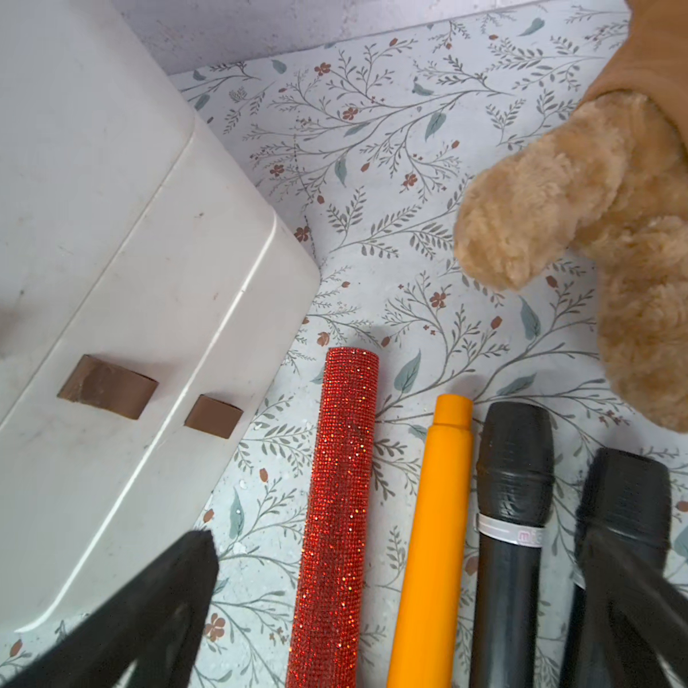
Estimate depth: the brown rectangle @ (103, 385). Use inches.
=> 7.3 inches
How far back from the lens is the red glitter microphone @ (332, 557)? Use inches.
=> 8.9 inches
Compute the x-y correction (end-effector frame, no approach) needed to point the gripper at the brown teddy bear. Use inches.
=> Right 6.0 inches / up 2.8 inches
sideways + vertical offset from gripper axis to the red glitter microphone @ (332, 557)
Use inches.
=> Left 1.6 inches / down 4.8 inches
How far away from the fingertips is the black microphone @ (516, 479)? Use inches.
=> 5.3 inches
In the direction the gripper is pointing, how far off is the brown teddy bear? Use inches.
=> 6.7 inches
